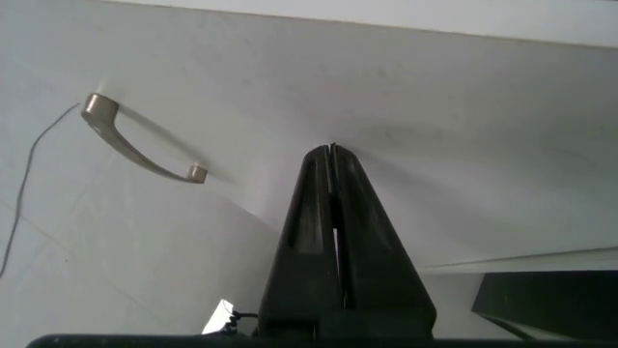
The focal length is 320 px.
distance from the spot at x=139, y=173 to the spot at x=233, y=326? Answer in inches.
18.7 in
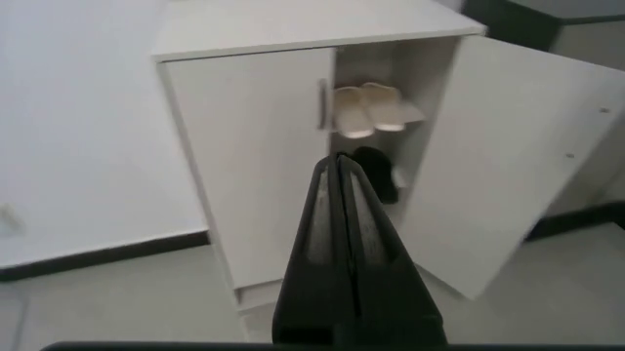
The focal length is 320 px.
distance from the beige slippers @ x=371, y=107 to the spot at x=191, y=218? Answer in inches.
23.3 in
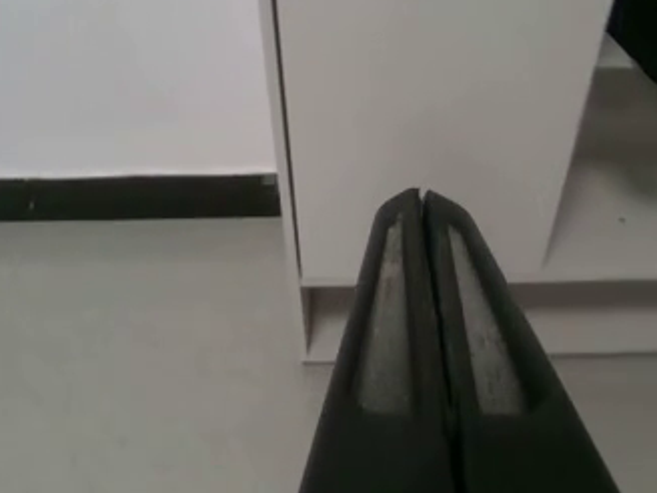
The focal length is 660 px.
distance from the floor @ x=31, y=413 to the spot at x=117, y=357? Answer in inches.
3.7 in
